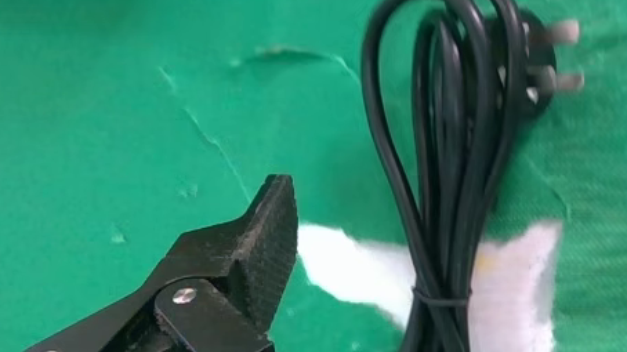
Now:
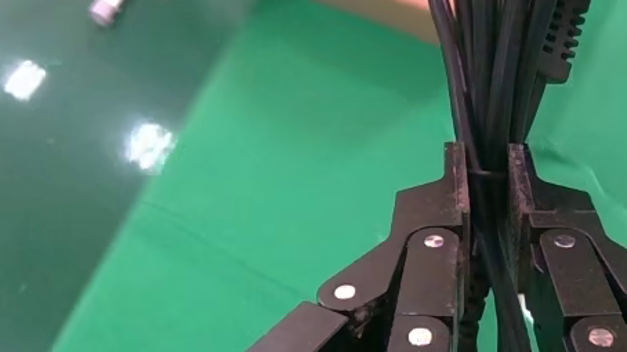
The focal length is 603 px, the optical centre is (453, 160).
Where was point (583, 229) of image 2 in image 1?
on the gripper
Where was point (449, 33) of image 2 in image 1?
moved
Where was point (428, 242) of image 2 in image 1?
on the gripper
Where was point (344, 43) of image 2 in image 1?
out of view
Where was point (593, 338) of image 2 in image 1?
on the gripper
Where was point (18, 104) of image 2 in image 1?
out of view
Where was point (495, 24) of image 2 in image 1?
moved
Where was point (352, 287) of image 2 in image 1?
on the gripper
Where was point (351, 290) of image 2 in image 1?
on the gripper
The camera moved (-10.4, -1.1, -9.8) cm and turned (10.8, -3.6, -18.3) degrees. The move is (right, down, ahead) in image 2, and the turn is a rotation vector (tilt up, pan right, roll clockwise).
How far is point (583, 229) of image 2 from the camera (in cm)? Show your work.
Match in image 1: it moves with the camera, so can't triangulate
Depth ~ 12.9 cm
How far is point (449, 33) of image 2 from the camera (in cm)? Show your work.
Match in image 1: it moved, so can't triangulate
Depth ~ 16.7 cm
